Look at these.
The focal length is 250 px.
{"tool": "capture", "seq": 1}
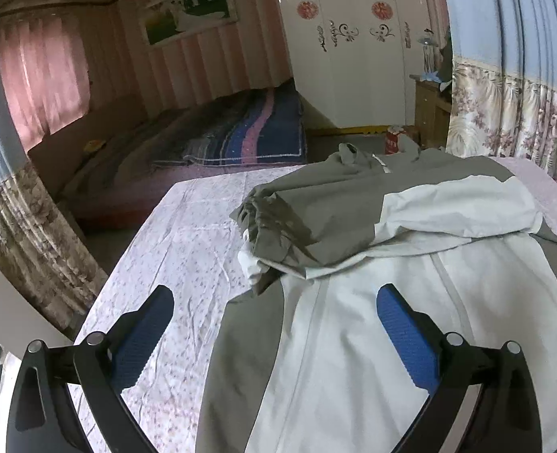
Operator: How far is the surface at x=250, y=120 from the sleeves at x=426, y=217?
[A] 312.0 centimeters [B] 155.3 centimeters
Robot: [B] 155.3 centimeters
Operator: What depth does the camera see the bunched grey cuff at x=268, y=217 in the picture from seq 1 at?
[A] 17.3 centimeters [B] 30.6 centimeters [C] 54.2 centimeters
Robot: [B] 30.6 centimeters
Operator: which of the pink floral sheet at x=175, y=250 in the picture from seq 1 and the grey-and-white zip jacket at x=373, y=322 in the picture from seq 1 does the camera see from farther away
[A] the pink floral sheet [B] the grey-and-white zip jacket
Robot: [A] the pink floral sheet
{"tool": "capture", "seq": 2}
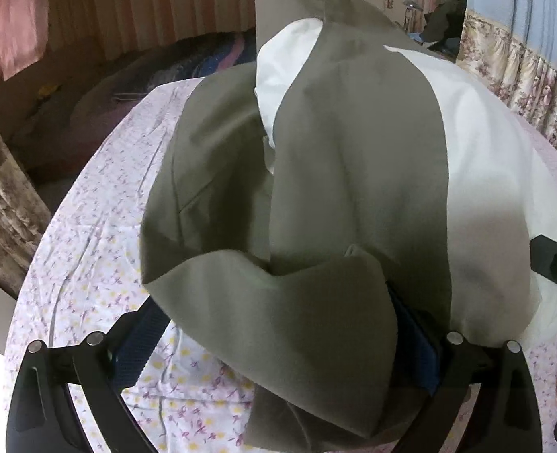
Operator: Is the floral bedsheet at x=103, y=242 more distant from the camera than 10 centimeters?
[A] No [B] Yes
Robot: [B] Yes
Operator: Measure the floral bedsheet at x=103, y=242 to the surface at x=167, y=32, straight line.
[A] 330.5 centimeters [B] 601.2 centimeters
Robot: [A] 330.5 centimeters
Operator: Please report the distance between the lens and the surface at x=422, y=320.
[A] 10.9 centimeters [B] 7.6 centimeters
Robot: [B] 7.6 centimeters
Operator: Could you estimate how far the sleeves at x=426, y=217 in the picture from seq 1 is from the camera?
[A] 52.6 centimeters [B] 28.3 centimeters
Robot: [B] 28.3 centimeters
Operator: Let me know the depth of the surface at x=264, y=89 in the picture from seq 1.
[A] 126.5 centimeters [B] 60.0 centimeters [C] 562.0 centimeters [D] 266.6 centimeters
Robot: [D] 266.6 centimeters
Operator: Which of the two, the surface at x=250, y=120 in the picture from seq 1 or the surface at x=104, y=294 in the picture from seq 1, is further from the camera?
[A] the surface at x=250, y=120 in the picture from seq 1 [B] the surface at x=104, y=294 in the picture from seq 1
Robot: [A] the surface at x=250, y=120 in the picture from seq 1
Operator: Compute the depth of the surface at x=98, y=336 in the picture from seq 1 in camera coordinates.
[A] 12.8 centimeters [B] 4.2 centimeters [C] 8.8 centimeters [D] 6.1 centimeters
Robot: [D] 6.1 centimeters
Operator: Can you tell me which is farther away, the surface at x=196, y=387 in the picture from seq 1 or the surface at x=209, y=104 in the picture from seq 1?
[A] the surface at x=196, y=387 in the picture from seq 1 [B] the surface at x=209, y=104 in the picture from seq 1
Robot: [B] the surface at x=209, y=104 in the picture from seq 1
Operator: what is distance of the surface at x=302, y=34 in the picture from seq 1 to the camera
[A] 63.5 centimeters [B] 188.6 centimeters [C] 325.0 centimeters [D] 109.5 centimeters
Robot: [B] 188.6 centimeters
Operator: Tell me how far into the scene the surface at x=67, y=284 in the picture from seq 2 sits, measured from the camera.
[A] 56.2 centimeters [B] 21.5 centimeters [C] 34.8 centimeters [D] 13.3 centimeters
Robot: [D] 13.3 centimeters
